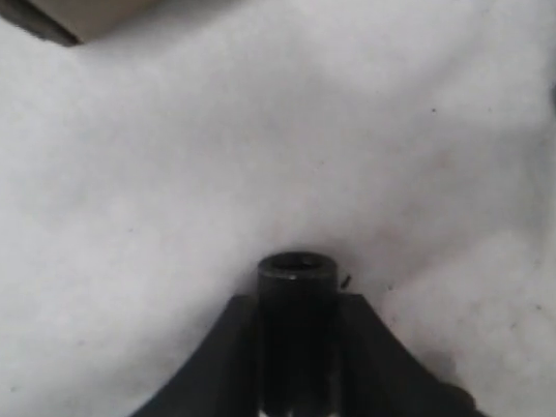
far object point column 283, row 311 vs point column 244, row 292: point column 244, row 292
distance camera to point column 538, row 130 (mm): 138
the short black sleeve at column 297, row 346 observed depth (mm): 107
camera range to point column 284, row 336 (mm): 107
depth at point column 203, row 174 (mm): 123
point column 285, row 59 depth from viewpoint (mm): 122
